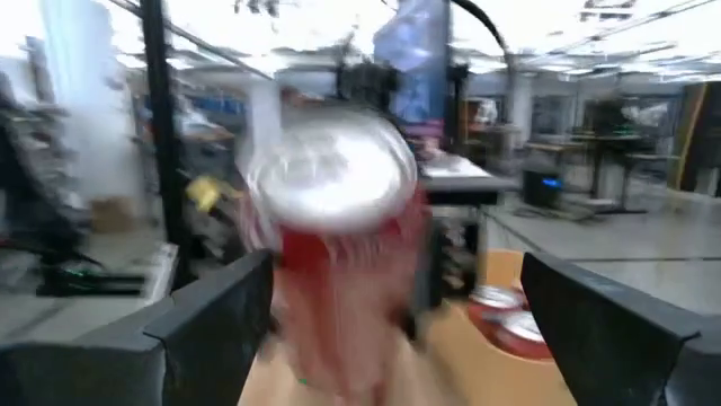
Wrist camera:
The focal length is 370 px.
Pixel (x=665, y=85) lies at roughly 4.52m from the camera.
Of pixel (x=150, y=301) and pixel (x=688, y=246), the lower depth value goes to pixel (x=150, y=301).
The picture puts pixel (x=684, y=305) at a depth of 2.42m.
The scene depth at pixel (x=251, y=104) is 4.38m.
Pixel (x=363, y=284) lies at roughly 0.13m from the camera.
